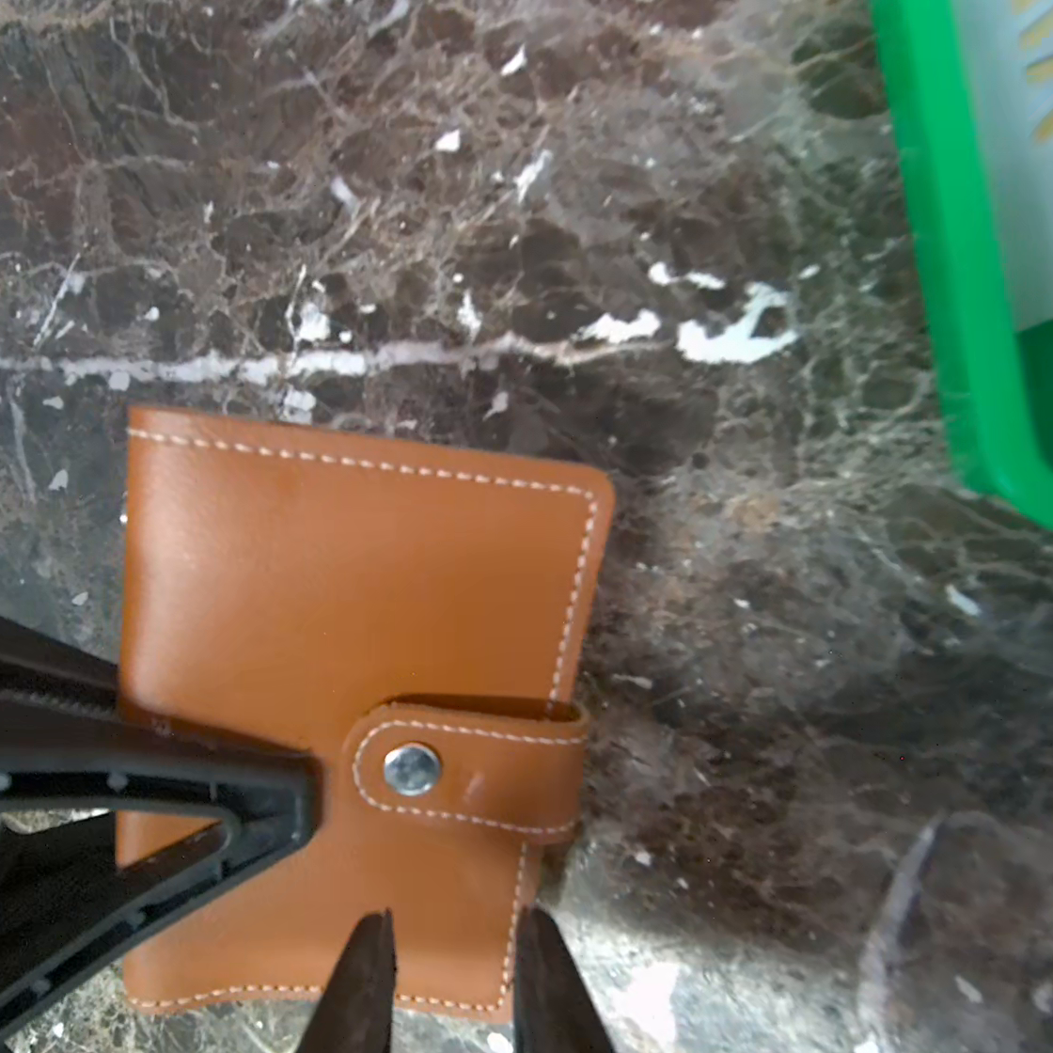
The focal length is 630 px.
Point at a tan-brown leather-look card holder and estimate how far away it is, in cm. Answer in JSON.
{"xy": [335, 585], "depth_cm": 10.0}
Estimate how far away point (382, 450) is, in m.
0.095
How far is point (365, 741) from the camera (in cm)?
10.3
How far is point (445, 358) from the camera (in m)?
0.148
